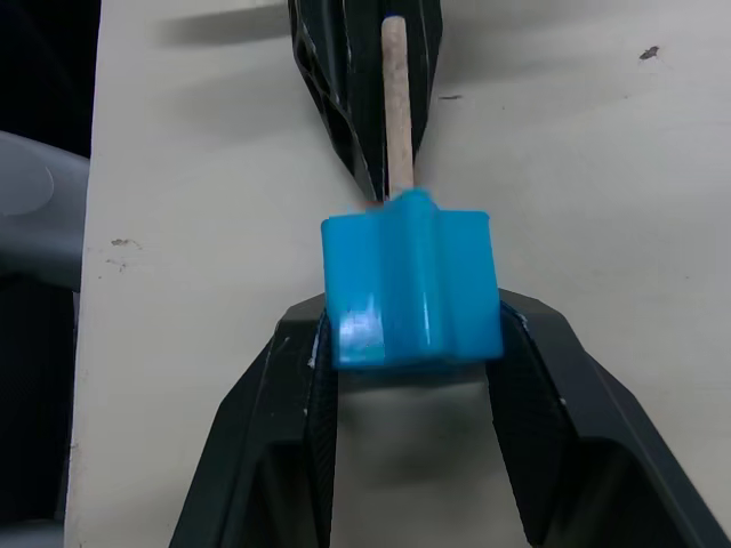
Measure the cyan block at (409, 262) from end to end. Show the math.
Real size: about 2.9 cm
Endpoints: (403, 194), (418, 365)
Size in pixels = sqrt((418 - 403)^2 + (365 - 194)^2) = 172 px
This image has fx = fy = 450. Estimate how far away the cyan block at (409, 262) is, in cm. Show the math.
Distance from the camera = focal length * real size / size in pixels = 450 * 2.9 / 172 = 7.6 cm
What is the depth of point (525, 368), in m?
0.07
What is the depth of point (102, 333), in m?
0.10
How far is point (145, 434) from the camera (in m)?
0.10
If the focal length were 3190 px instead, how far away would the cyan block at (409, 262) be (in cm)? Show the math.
Distance from the camera = focal length * real size / size in pixels = 3190 * 2.9 / 172 = 53.8 cm
